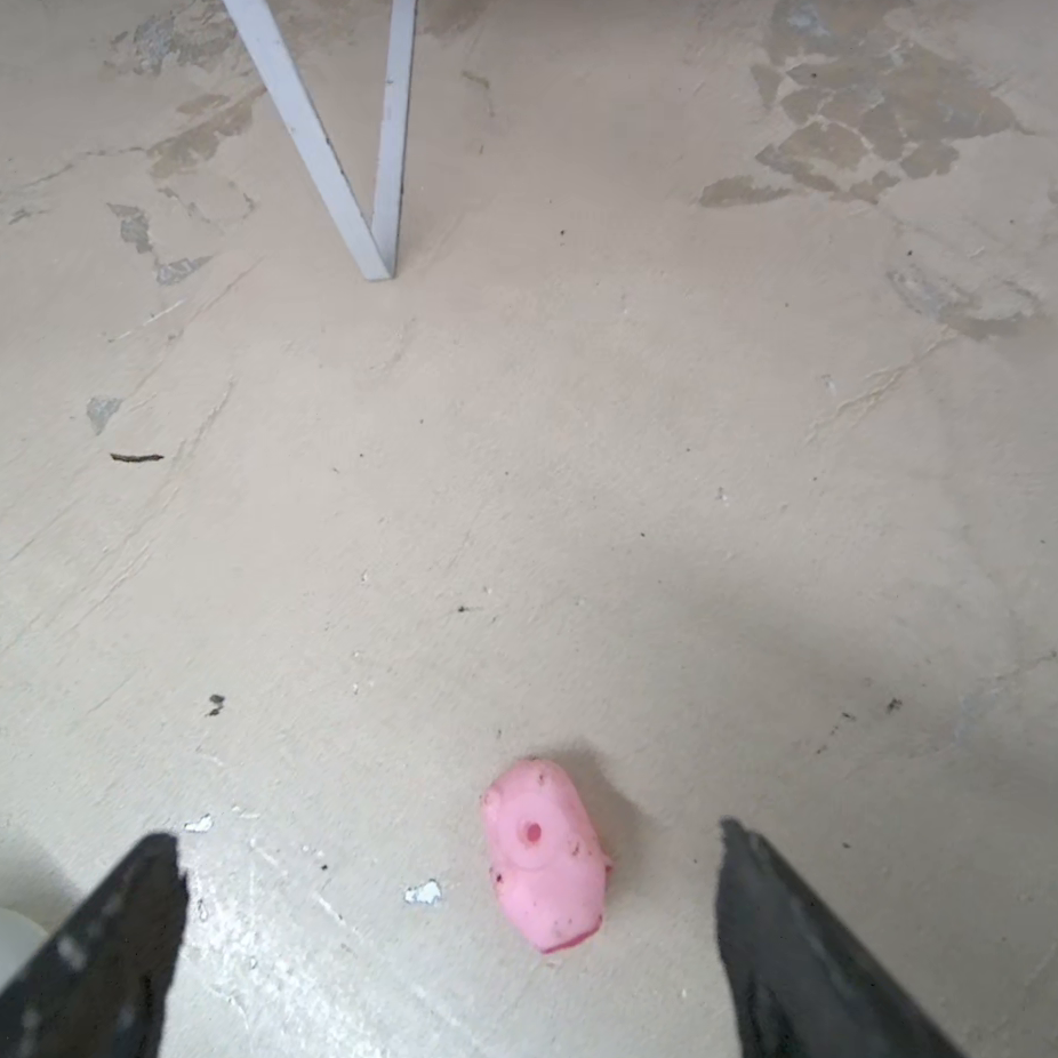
**How wide is the pink toy at pixel (543, 841) from the gripper's point of view, in mm? Roughly is fine.**
30

**I'd like the distance from the camera to the pink toy at pixel (543, 841). I need it in mm. Roughly is fine.**
212

